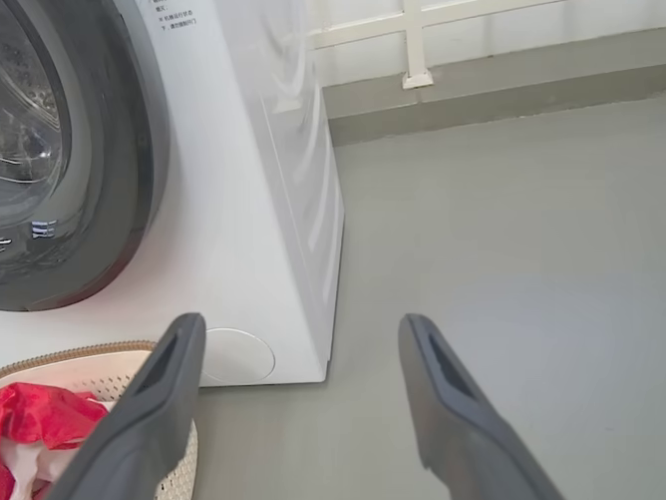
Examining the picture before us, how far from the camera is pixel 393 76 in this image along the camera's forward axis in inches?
45.92

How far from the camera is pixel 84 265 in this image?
0.452 m

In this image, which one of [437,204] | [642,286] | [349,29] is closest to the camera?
[642,286]

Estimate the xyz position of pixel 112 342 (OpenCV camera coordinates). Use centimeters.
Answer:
(-26.6, 11.2, 56.6)

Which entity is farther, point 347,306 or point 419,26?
point 419,26

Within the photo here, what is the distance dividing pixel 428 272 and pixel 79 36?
1.790ft

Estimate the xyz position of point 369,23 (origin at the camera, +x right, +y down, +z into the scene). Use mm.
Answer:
(75, -475, 1030)

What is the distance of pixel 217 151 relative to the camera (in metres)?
0.405

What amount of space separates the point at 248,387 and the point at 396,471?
8.43 inches

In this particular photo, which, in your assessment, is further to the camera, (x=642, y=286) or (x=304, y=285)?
(x=642, y=286)

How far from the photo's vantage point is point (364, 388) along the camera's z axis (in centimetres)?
58.1

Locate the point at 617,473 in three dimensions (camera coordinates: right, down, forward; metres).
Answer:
(0.251, 0.198, 0.451)

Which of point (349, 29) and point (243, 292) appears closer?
point (243, 292)

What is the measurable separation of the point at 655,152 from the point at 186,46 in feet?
2.706

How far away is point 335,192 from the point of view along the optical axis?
0.771 meters

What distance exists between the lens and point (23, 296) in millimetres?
488

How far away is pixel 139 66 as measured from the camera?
0.336 m

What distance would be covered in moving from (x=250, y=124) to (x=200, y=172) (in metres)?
0.065

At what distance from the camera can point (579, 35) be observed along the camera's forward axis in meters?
1.143

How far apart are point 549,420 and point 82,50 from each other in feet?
1.746

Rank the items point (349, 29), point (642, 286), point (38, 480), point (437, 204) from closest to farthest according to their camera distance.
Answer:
point (38, 480)
point (642, 286)
point (437, 204)
point (349, 29)

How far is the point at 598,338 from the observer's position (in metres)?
0.577

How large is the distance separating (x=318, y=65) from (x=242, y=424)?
0.873m
